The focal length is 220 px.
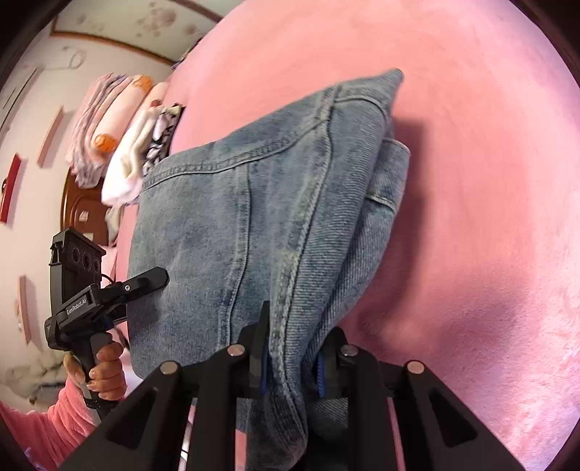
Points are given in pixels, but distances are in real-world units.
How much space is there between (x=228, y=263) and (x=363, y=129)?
0.12 meters

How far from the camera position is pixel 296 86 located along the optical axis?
22.7 cm

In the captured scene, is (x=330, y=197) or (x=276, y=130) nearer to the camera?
(x=330, y=197)

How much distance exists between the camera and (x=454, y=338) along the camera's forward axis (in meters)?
0.11

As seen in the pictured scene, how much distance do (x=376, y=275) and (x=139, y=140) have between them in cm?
55.9

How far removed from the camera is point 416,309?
13.2cm

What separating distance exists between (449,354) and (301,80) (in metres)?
0.32

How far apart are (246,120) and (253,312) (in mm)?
269

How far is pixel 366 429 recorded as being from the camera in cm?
4.0

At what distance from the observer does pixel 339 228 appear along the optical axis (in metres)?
0.09

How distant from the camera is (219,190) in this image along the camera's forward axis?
0.538 feet

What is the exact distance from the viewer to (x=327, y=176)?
99 millimetres

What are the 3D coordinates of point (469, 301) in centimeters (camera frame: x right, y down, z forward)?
(11.9, 3.5, 10.9)

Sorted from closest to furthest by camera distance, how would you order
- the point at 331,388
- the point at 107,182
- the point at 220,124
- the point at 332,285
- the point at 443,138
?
1. the point at 331,388
2. the point at 332,285
3. the point at 443,138
4. the point at 220,124
5. the point at 107,182

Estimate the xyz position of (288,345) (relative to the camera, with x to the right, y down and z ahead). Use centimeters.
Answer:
(-0.1, 3.9, 8.3)

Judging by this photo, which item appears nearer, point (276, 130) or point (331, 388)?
point (331, 388)

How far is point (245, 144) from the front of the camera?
15.8 cm

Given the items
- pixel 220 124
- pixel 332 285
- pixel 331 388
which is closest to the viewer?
pixel 331 388

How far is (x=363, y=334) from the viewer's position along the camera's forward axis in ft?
0.50

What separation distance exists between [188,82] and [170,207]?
708mm

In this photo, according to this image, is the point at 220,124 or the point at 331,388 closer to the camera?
the point at 331,388

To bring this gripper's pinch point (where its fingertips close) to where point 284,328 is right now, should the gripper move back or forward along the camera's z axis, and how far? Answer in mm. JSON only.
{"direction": "back", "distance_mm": 44}

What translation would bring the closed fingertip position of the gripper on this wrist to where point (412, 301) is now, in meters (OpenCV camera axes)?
(0.084, 0.001, 0.005)

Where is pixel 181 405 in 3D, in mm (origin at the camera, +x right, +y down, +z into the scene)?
(-37, 53, 54)

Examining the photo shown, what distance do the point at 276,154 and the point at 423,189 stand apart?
10.8cm

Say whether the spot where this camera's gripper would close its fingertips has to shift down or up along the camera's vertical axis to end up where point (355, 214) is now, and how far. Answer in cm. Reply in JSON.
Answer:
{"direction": "up", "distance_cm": 5.1}

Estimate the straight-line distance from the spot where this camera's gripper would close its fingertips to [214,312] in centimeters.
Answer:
5.8
